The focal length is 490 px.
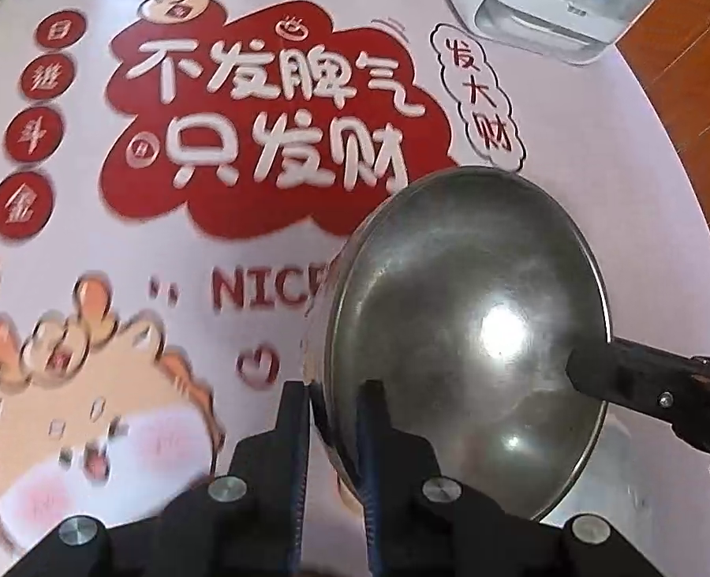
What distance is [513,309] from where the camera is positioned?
167 millimetres

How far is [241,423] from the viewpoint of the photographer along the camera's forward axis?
12.14 inches

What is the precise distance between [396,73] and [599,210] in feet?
0.909

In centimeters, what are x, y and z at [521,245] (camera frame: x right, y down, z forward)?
(5.8, -1.5, 16.2)

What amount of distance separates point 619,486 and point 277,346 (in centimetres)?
33.1

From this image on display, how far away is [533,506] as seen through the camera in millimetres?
141

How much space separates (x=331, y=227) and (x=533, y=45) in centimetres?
42.7

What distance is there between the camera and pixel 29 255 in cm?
29.3

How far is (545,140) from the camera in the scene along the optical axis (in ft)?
1.704

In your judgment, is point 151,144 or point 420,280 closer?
point 420,280

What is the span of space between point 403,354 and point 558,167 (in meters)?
0.452

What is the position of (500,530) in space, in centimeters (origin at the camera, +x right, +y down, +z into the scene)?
(2.4, 3.9, 7.0)

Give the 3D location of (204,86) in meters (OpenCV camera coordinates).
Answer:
(-0.132, -0.180, 0.392)

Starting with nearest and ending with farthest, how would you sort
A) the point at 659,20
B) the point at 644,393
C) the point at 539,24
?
the point at 644,393, the point at 539,24, the point at 659,20

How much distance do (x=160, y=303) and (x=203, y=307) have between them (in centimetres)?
3.1

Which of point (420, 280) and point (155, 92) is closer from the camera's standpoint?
point (420, 280)

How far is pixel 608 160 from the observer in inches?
21.81

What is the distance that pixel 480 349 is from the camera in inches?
6.44

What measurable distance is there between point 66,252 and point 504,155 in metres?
0.423

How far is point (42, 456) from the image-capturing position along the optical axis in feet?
0.833

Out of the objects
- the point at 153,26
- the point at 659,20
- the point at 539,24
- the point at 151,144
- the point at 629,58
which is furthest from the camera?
the point at 629,58

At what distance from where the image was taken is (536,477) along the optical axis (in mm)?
147
